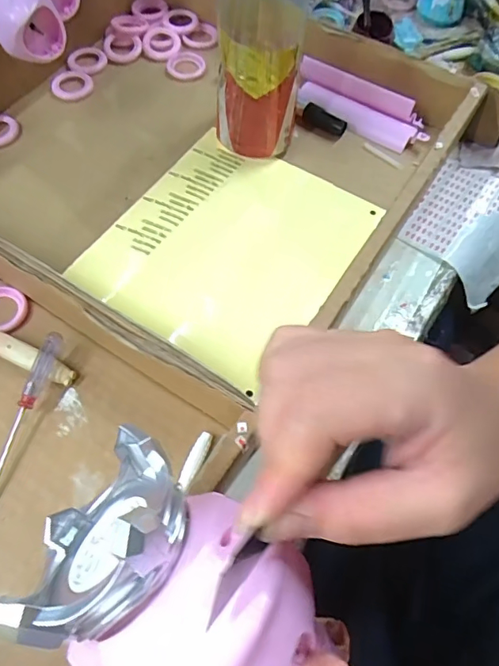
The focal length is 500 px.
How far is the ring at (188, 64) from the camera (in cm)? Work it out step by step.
Opposite edges: (165, 66), (206, 66)
Real size ≈ 3.9 cm
Size in pixels = 206 − 165 = 41 px
Distance = focal length × real size / size in pixels = 500 × 3.9 / 41 = 47.6 cm
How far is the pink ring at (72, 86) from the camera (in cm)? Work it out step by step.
Opposite edges: (50, 86), (93, 86)
Real size ≈ 4.1 cm
Size in pixels = 93 − 50 = 43 px
Distance = focal length × real size / size in pixels = 500 × 4.1 / 43 = 47.7 cm
